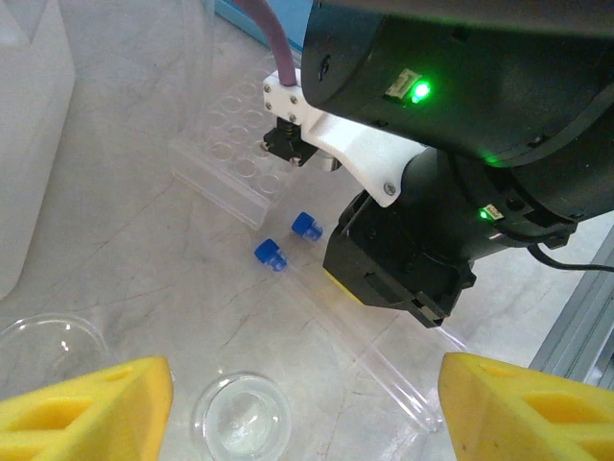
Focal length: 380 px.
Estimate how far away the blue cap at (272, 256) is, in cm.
25.3
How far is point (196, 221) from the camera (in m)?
0.256
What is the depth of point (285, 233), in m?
0.269
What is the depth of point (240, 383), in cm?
22.1
